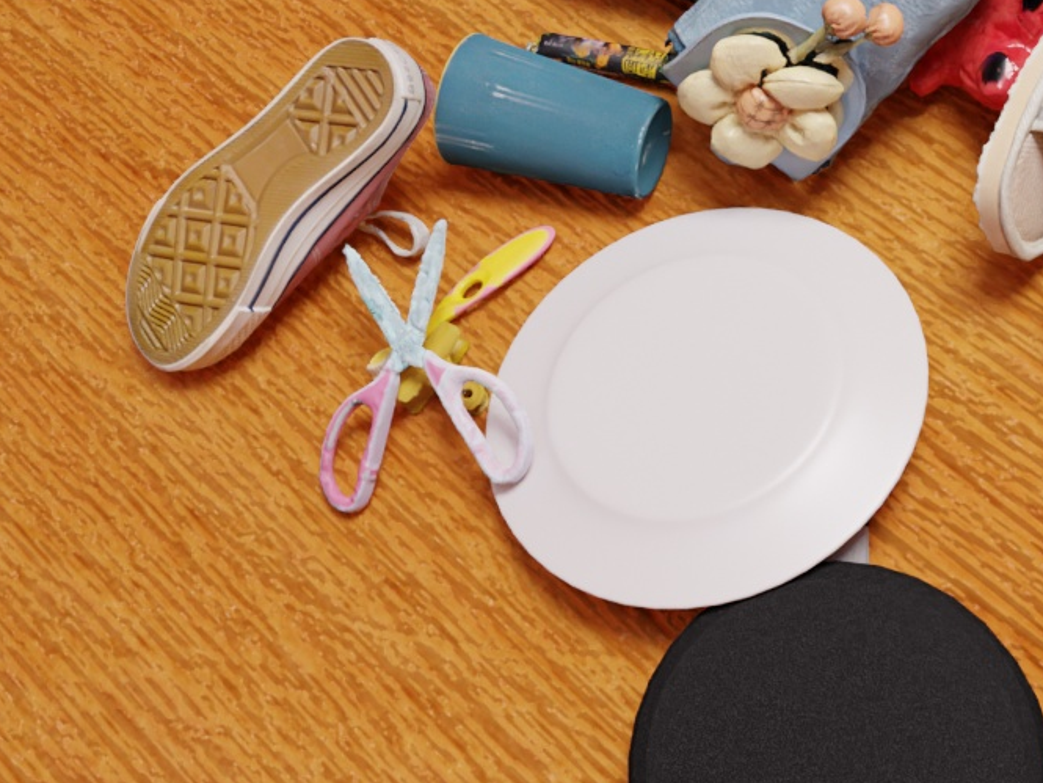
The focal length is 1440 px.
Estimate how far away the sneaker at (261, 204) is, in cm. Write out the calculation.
Opposite edges: (411, 56), (131, 340)
Real size parallel to the image plane ≈ 23.1 cm
Size in the image = √((411 − 131)² + (340 − 56)²) = 399 px
Distance = focal length × real size / size in the image = 1440 × 23.1 / 399 = 83.4 cm
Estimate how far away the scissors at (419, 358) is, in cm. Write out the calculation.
Opposite edges: (353, 247), (353, 514)
Real size parallel to the image plane ≈ 14.5 cm
Size in the image = 514 − 247 = 267 px
Distance = focal length × real size / size in the image = 1440 × 14.5 / 267 = 78.2 cm
